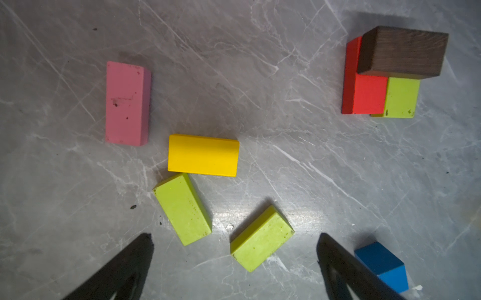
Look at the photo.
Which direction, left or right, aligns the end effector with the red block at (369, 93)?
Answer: right
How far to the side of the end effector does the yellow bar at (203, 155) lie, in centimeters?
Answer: left 2.5 centimeters
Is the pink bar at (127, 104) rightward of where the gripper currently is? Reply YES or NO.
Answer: NO
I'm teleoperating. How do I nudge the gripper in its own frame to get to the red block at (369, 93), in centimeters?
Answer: right 12.1 centimeters, then up 6.1 centimeters, then forward 8.9 centimeters
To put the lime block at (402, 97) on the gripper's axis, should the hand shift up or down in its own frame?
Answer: up
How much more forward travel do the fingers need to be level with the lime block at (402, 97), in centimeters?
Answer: around 9.0 centimeters
